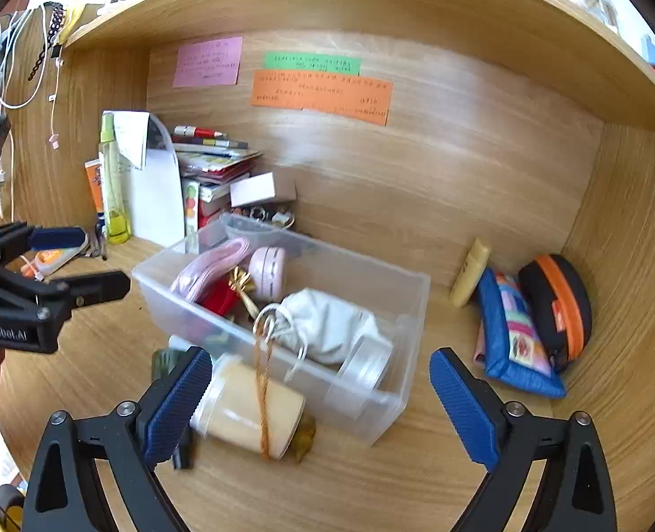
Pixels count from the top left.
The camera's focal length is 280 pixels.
Prompt: Quick one: how much further out is the spot at pixel (161, 110) than the spot at pixel (301, 307), in cm? Roughly is fine. Use a full sentence.
Response: The range offset of the spot at pixel (161, 110) beyond the spot at pixel (301, 307) is 17 centimeters.

Prompt: Estimate the distance from the camera to the spot at pixel (476, 164). I need it in cm. Roughly is fine. Use a full sentence.
Response: By my estimate, the spot at pixel (476, 164) is 32 centimeters from the camera.

Prompt: The spot at pixel (322, 119) is how far from the camera, in cm? Roughly is fine. Use a full sentence.
Response: The spot at pixel (322, 119) has a depth from the camera of 35 centimeters.

Prompt: closest to cam between the spot at pixel (147, 330) and the spot at pixel (93, 379)? Use a full sentence.
Response: Of the spot at pixel (147, 330) and the spot at pixel (93, 379), the lower depth value goes to the spot at pixel (93, 379).

